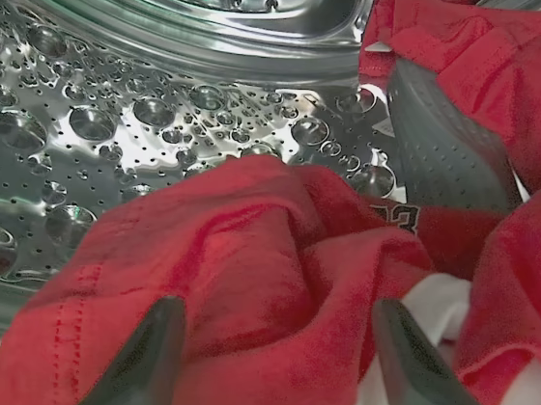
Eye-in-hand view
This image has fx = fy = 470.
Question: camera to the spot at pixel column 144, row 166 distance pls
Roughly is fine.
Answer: I'd say 12 inches.

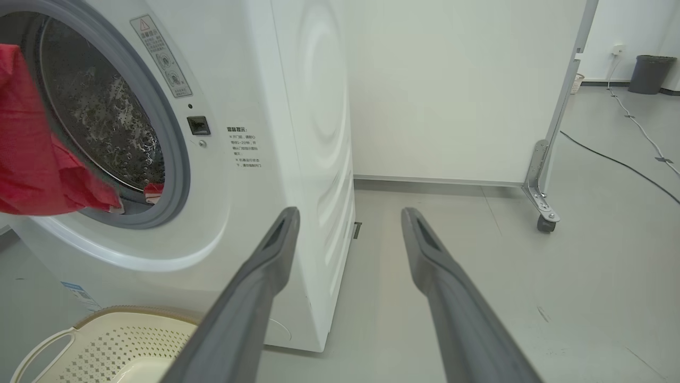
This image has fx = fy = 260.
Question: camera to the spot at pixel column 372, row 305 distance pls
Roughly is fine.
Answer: I'd say 25 inches.

